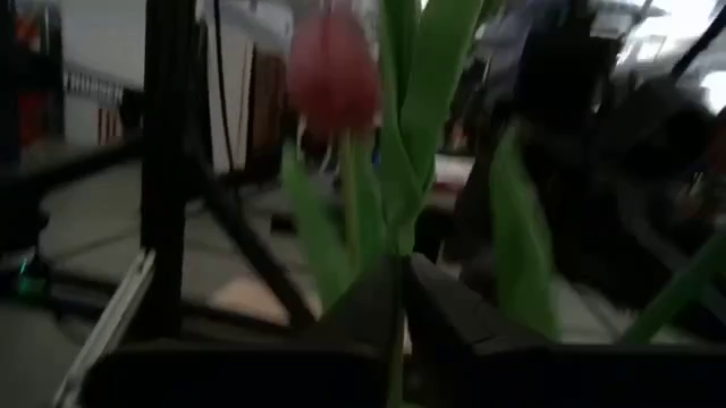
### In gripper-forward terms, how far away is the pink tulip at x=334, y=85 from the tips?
about 3.0 centimetres

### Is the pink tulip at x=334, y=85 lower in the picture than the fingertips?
no

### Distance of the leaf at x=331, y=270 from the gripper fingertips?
about 2.5 centimetres

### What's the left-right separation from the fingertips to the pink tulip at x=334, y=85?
left 2.1 centimetres

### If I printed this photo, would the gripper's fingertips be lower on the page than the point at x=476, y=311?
no

